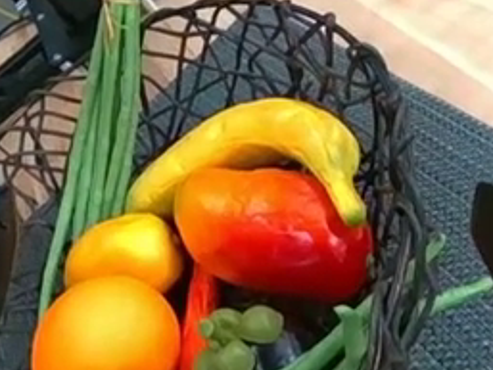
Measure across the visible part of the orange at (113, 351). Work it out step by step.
Actual size ≈ 7.5 cm
Edges: (33, 351), (179, 351)
Size in the image = 179 - 33 = 146 px
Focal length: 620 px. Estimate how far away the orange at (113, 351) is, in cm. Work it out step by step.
Depth = focal length * actual size / size in the image = 620 * 7.5 / 146 = 31.8 cm
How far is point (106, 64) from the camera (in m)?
0.397
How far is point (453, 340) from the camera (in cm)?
28.9
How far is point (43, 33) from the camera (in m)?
0.676
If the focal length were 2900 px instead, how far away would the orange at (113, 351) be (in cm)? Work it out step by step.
Depth = focal length * actual size / size in the image = 2900 * 7.5 / 146 = 149.0 cm
